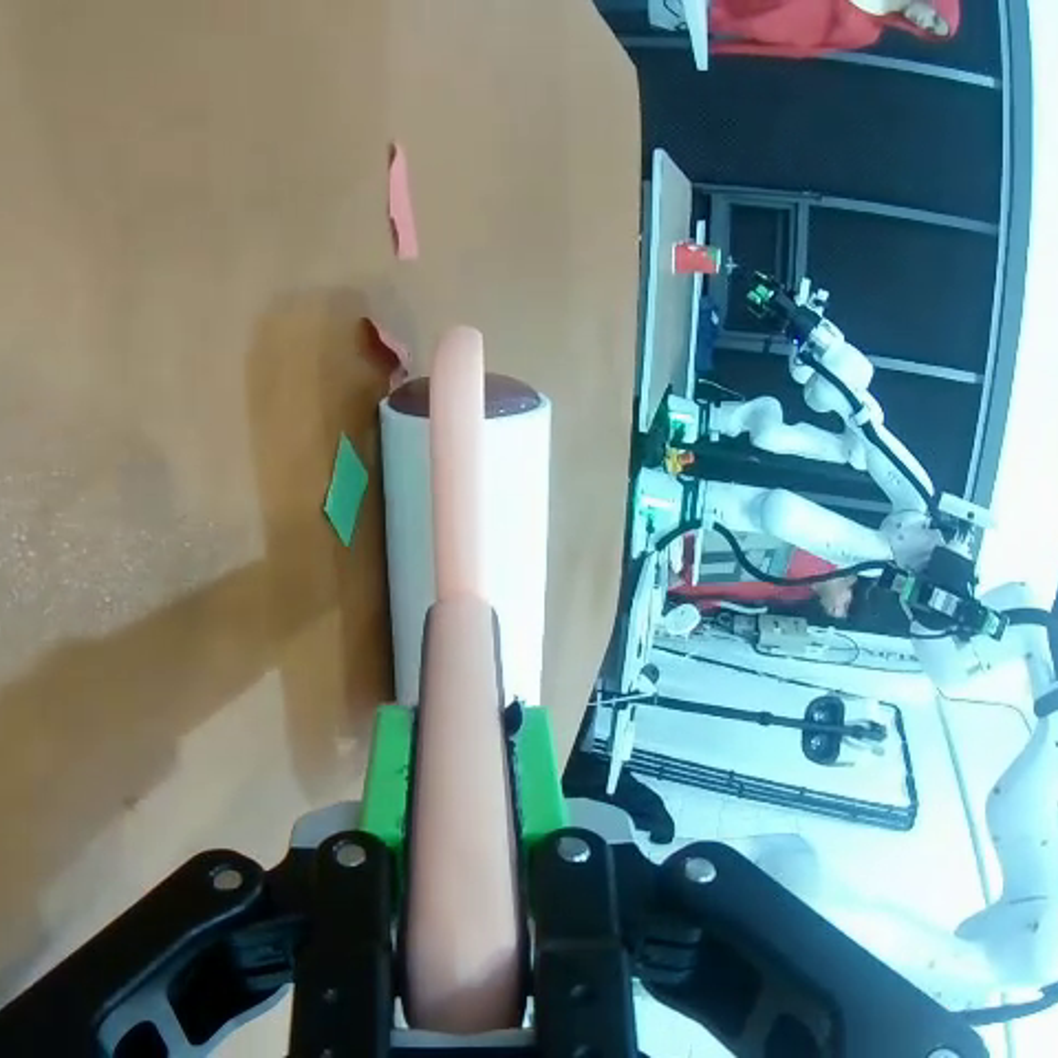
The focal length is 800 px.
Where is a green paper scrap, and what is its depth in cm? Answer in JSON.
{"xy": [349, 488], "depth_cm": 19.4}
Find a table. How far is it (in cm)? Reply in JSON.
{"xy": [40, 441], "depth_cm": 10.0}
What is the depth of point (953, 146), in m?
3.345
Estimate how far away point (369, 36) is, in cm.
17.0
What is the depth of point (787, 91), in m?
3.603
